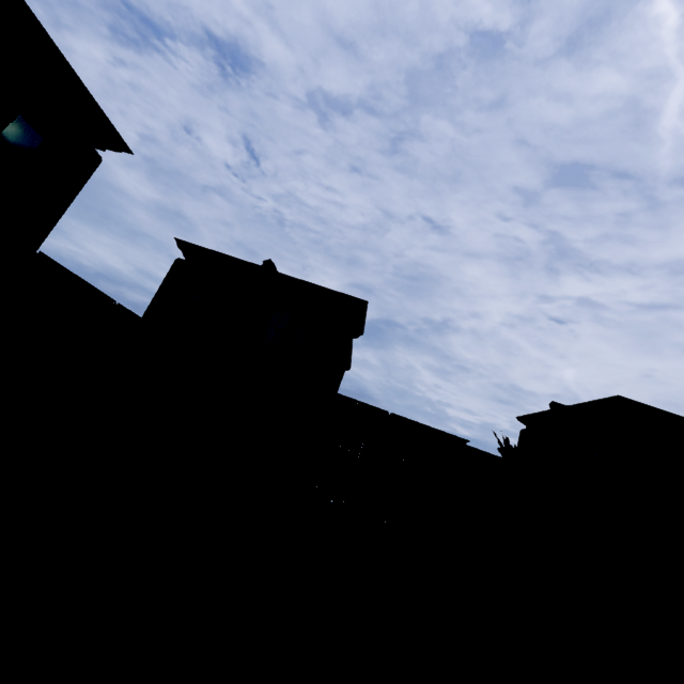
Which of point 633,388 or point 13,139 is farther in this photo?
point 633,388

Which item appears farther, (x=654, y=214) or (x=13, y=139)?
(x=654, y=214)

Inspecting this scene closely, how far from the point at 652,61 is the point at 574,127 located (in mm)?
16160

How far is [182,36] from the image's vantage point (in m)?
78.1

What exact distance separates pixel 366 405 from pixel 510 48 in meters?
100

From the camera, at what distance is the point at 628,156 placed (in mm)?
76125

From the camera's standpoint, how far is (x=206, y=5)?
7688 cm

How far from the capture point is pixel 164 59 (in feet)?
258

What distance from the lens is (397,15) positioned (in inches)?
3105

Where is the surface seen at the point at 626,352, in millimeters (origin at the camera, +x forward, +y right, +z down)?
(78562, 65428, 2332)

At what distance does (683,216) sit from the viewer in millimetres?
73875

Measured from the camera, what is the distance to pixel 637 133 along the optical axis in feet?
245

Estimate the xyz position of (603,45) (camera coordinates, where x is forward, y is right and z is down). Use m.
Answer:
(73.25, 55.97, -63.52)

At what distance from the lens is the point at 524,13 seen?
246ft

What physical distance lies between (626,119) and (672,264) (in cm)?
3345

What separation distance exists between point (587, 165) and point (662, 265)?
28.1 meters

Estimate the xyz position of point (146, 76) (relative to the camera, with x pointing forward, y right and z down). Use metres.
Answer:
(78.88, -44.98, -61.25)

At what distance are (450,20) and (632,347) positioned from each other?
8542 cm

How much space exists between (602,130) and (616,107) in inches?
187

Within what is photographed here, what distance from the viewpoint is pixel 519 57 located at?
255ft

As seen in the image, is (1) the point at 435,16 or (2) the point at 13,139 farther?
(1) the point at 435,16
